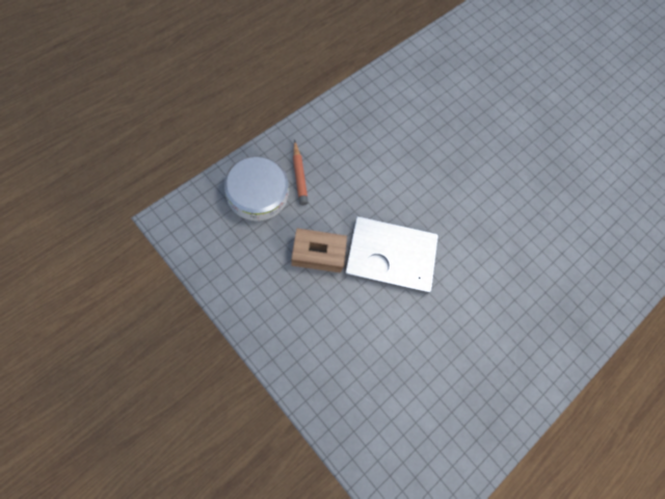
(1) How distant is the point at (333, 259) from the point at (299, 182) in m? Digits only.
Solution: 0.126
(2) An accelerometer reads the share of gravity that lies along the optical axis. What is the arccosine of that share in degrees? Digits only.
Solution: 20
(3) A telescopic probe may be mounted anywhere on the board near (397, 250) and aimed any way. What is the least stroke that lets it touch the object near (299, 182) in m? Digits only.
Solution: 0.070
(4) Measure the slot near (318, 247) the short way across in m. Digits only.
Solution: 0.013
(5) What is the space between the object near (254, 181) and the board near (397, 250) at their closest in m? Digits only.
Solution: 0.100
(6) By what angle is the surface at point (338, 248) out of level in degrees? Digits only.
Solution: 0
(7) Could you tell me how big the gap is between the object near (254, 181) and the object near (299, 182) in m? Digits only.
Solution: 0.013
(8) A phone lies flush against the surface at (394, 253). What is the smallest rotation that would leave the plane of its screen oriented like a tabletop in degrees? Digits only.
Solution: 0
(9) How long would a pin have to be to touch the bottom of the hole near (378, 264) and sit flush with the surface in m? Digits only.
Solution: 0.009
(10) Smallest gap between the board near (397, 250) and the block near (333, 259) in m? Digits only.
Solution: 0.006
